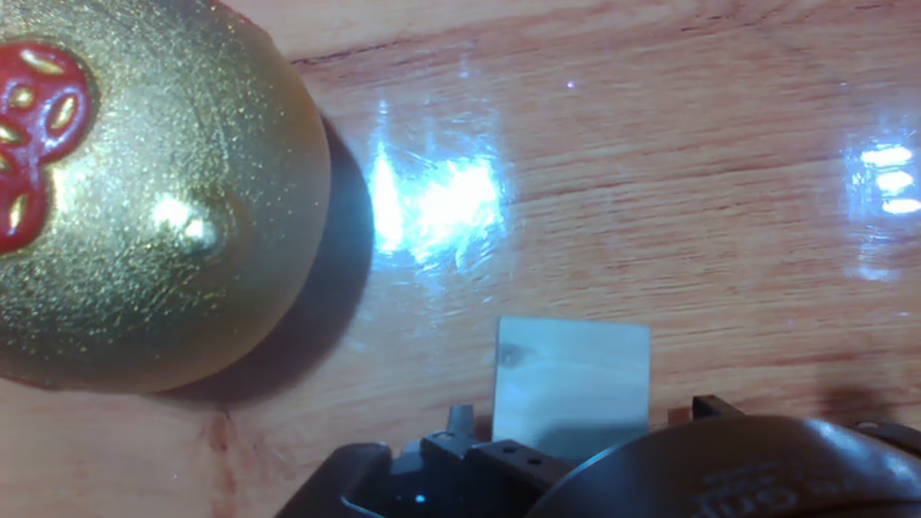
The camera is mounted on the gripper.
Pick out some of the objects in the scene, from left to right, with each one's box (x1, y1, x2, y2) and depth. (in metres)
1. gold glitter ball: [0, 0, 330, 393]; 0.159 m
2. white square block: [494, 318, 650, 462]; 0.214 m

